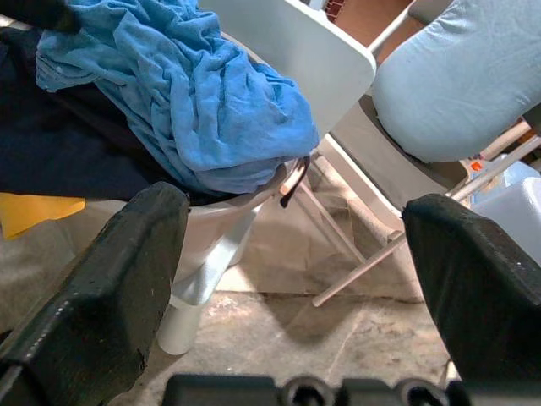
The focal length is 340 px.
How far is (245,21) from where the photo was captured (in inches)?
20.73

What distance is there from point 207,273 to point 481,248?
57.8 cm

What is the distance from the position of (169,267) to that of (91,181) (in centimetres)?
24.3

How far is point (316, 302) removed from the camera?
0.984 metres

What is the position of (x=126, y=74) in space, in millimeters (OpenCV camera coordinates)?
(-127, -109, 296)

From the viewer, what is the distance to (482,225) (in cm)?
7.4

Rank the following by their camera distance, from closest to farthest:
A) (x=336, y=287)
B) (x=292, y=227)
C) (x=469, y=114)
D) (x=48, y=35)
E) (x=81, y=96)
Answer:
(x=48, y=35) → (x=81, y=96) → (x=469, y=114) → (x=336, y=287) → (x=292, y=227)

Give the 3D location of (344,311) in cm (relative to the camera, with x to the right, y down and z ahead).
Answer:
(21.8, 33.4, 101.5)

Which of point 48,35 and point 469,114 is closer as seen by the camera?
point 48,35

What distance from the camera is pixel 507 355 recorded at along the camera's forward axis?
6.3 cm

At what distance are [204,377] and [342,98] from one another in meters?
0.550

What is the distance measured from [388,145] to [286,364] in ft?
1.986

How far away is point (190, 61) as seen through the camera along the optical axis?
32.7cm

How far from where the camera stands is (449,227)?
7.8 cm

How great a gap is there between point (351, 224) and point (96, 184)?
101.8cm

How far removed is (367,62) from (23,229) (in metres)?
0.477

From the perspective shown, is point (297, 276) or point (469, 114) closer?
point (469, 114)

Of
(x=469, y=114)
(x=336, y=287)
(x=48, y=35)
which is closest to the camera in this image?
(x=48, y=35)

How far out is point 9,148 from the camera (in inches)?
10.78

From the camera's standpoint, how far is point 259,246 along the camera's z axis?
40.91 inches

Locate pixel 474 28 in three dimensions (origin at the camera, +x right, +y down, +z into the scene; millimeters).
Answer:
(439, -371, 733)

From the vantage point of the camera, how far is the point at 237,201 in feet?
1.133
